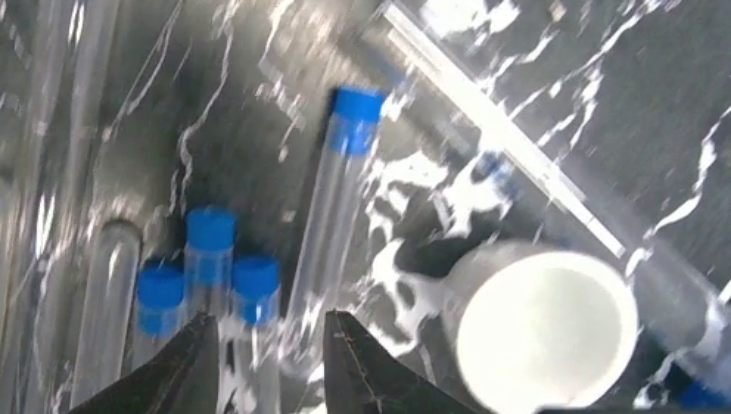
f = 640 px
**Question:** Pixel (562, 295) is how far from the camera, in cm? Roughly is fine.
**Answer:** About 16 centimetres.

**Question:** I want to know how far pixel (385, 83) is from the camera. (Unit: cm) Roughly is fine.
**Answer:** About 18 centimetres.

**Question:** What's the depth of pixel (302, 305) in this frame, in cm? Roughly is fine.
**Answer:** About 19 centimetres.

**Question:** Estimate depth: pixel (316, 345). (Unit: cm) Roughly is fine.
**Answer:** About 19 centimetres.

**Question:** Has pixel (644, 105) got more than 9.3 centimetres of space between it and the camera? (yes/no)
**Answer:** Yes.

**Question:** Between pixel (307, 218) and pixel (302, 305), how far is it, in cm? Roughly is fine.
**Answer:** About 3 centimetres.

